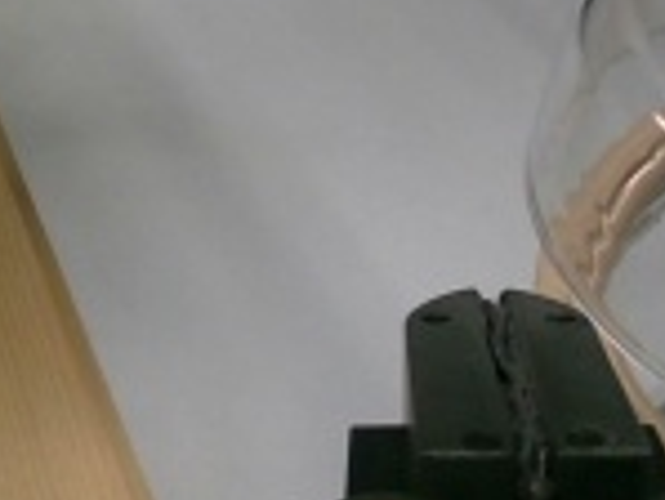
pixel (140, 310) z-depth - 26.4cm
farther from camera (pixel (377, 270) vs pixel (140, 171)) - Pixel (140, 171)
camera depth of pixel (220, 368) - 24.6cm
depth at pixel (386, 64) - 29.7cm
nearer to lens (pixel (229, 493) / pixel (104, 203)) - Pixel (229, 493)
